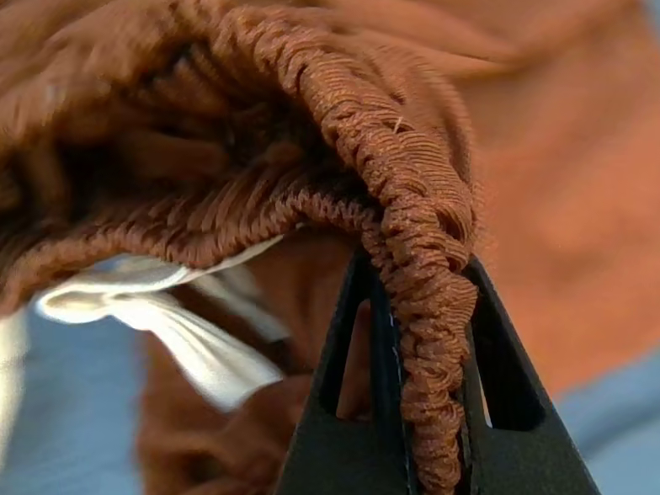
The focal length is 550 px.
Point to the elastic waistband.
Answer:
(406, 218)

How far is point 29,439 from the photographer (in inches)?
10.77

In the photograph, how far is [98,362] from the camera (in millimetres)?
272

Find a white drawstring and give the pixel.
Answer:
[178,319]

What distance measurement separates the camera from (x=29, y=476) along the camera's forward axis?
27.1 cm

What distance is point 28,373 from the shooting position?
27.4 centimetres
